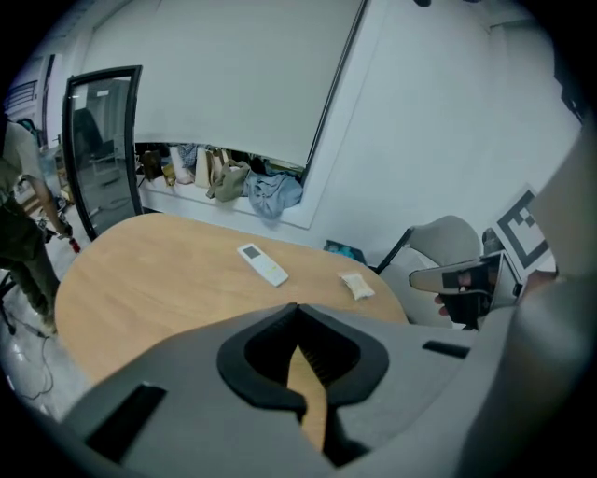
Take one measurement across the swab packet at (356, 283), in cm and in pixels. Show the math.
Physical size ≈ 8.3 cm
Endpoints: (349, 272), (365, 297)
Apparent size = √((365 − 349)² + (297 − 272)²) = 30 px
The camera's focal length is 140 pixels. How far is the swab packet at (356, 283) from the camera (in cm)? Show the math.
Distance from the camera = focal length × physical size / apparent size = 140 × 8.3 / 30 = 38.7 cm
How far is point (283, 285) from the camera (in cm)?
33.6
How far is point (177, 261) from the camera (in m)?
0.284
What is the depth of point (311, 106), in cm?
67.0
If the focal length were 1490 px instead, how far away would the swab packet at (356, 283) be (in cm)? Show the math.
Distance from the camera = focal length × physical size / apparent size = 1490 × 8.3 / 30 = 412.2 cm
